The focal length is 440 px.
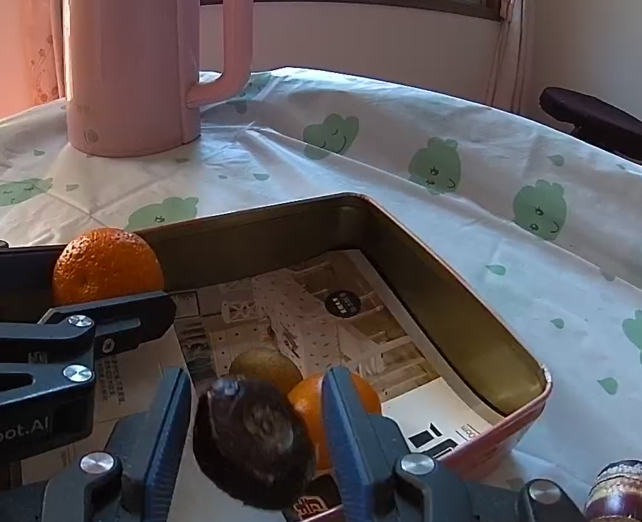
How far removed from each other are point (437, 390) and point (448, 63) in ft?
6.393

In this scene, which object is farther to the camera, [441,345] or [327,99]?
[327,99]

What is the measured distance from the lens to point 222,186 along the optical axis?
1.060ft

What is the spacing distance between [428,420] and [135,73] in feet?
1.137

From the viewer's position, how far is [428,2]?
154.0 cm

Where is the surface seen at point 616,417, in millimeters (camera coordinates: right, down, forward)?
(157, 78, 180)

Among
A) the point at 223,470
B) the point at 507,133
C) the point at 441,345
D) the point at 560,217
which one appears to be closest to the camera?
the point at 223,470

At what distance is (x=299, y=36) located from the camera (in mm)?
1265

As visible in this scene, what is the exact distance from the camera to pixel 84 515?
56 millimetres

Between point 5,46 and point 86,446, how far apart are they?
101.1 cm

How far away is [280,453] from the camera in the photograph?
96 mm

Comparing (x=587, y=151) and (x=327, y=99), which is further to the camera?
(x=327, y=99)

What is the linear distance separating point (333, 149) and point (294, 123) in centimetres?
4.9

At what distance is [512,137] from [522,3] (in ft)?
6.699

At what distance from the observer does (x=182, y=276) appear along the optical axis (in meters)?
0.219

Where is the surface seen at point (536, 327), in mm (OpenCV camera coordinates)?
(124, 37, 228)

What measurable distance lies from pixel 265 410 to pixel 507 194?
0.285 meters

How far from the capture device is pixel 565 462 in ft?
0.526

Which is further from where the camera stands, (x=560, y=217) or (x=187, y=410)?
(x=560, y=217)

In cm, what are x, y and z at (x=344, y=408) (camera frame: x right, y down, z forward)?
(0.6, 3.5, 9.9)

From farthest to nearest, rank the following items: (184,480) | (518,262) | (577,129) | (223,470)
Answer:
(577,129), (518,262), (184,480), (223,470)

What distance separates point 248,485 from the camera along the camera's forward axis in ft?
0.310

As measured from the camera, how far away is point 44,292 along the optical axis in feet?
0.522
